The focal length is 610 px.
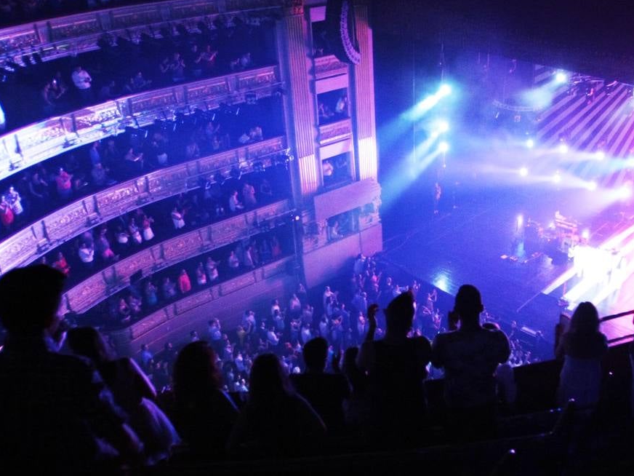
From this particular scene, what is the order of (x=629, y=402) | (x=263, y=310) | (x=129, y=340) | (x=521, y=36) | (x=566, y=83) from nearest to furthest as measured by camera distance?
1. (x=629, y=402)
2. (x=521, y=36)
3. (x=129, y=340)
4. (x=263, y=310)
5. (x=566, y=83)

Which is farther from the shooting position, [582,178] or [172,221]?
[582,178]

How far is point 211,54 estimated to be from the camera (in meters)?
16.2

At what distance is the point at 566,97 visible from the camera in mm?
25211

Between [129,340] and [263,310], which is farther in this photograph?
[263,310]

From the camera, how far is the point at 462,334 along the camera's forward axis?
4181mm

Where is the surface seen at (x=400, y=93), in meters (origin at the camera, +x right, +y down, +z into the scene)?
(2.64, -4.55, 19.12)

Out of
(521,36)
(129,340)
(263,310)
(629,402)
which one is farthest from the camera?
(263,310)

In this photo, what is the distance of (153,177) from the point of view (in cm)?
1578

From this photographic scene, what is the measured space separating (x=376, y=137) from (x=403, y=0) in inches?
185

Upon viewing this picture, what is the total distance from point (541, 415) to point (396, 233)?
16.9 m

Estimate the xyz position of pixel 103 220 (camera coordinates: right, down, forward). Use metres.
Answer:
(-5.07, -0.42, 15.06)

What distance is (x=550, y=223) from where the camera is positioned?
21.2 m

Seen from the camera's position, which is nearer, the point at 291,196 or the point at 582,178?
the point at 291,196

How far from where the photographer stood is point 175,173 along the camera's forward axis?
16142 millimetres

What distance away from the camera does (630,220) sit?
21039 mm

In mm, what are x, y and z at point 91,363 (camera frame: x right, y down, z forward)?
(-947, 532, 2668)

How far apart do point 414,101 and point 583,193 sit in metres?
8.66

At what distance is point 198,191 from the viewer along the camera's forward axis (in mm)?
17359

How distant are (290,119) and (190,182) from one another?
3415mm

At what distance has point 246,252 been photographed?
17.9m

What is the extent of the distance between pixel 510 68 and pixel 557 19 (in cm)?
972

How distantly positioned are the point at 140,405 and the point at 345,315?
45.6ft
